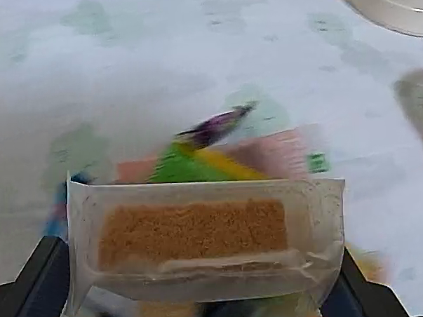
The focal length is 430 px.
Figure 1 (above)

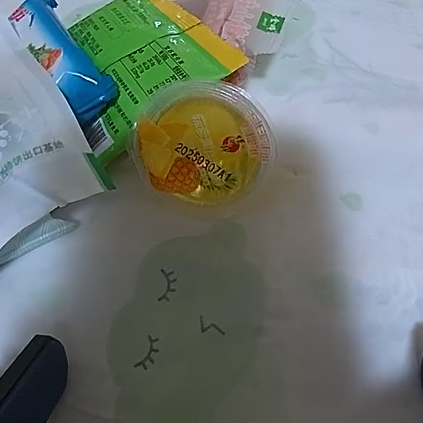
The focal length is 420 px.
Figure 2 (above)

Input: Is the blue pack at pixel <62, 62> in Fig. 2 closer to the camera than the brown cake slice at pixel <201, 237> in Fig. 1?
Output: no
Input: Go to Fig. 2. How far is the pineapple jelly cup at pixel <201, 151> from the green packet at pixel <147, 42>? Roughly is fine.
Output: approx. 6 cm
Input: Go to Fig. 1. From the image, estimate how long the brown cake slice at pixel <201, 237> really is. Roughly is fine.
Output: approx. 5 cm
